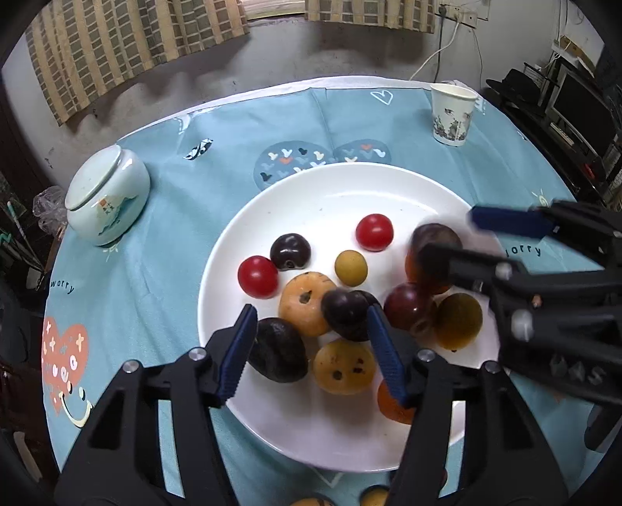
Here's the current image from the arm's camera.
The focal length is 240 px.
Q1. The blue tablecloth at (156, 218): more than 10 centimeters from the lens or not? (Y/N)
A1. Y

Q2. distance camera the dark plum at (346, 315)
In cm, please. Roughly is fine.
A2. 11 centimeters

Q3. What distance is there between the white plate at (241, 241) and the blue tablecloth at (156, 218)? In cm, please. Roughly is fine.
A3. 14 centimeters

Q4. Can you tell how far the white plate at (241, 241) is from the camera? In cm, please. Roughly is fine.
A4. 19 centimeters

